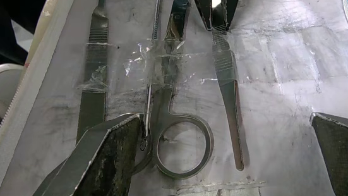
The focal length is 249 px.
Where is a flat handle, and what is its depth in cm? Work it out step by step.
Position in the image: (94, 50)
Endpoints: (85, 63), (107, 65)
Apparent size = √((107 − 85)² + (65 − 63)²) = 22 px
True size ≈ 1.1 cm
Depth = focal length × true size / apparent size = 249 × 1.1 / 22 = 12.5 cm
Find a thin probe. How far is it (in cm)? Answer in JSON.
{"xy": [150, 83], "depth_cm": 12.0}
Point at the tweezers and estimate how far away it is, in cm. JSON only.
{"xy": [225, 83], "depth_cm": 11.7}
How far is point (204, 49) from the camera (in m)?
0.13
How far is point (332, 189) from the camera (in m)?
0.09
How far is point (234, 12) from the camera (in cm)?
12.8
